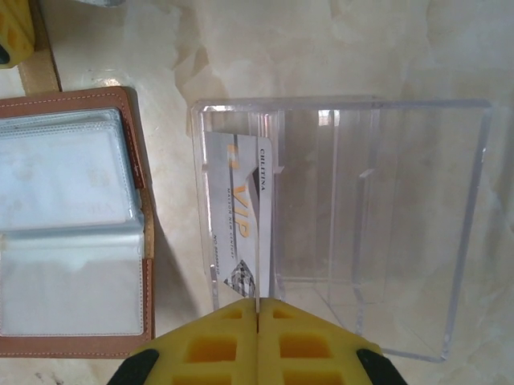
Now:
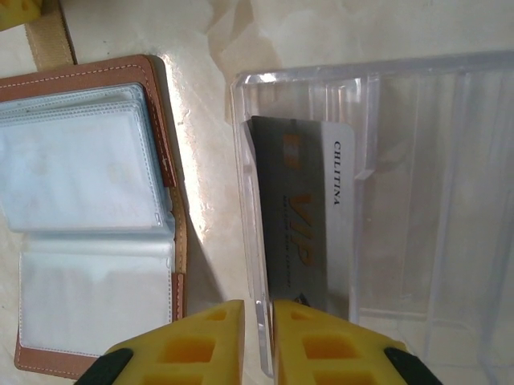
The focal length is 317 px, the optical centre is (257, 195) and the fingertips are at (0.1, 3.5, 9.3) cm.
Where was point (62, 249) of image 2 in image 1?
[43, 245]
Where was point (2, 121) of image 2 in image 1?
out of view
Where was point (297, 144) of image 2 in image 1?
[237, 151]
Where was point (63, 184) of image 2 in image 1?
[47, 188]
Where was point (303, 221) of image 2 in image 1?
[242, 205]
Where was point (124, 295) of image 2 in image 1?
[100, 281]
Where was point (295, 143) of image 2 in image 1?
[236, 151]
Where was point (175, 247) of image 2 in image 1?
[144, 237]
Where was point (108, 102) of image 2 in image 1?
[90, 121]
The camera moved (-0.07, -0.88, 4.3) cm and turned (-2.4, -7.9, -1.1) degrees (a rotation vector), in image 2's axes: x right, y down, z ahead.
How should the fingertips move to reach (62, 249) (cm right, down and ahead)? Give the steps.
Match in image 1: (43, 245)
Lens distortion: small
Without the rotation = (43, 245) rotated by (2.4, 7.9, 1.1) degrees = (102, 225)
Parallax in x = 102 - 62 = 40 px
Pixels from centre = 102 - 257 = -155 px
Depth = (focal length * move right - pixels from centre * move ahead) / parallax = (317 * (-0.07) - (-155) * 4.3) / 40 = (-22.19 - (-666.5)) / 40 = 644.31 / 40 = 16.1 cm
Right of the camera = (x - centre x) * depth / focal length = (62 - 257) * 16.1 / 317 = -9.9 cm
Down from the camera = (y - centre y) * depth / focal length = (249 - 195) * 16.1 / 317 = 2.7 cm
Offset = (right, down, depth) - fingertips = (-9.9, 2.7, 16.1) - (0.1, 3.5, 9.3) = (-10.0, -0.8, 6.8) cm
Between the fingers? no
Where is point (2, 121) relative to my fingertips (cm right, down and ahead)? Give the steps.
Match in image 1: out of view, so can't triangulate
Depth: about 15.3 cm
Right of the camera: about -12.5 cm
Down from the camera: about -3.7 cm
Offset = (right, down, depth) - fingertips = (-12.5, -3.7, 15.3) - (0.1, 3.5, 9.3) = (-12.6, -7.2, 6.0) cm
Between the fingers? no
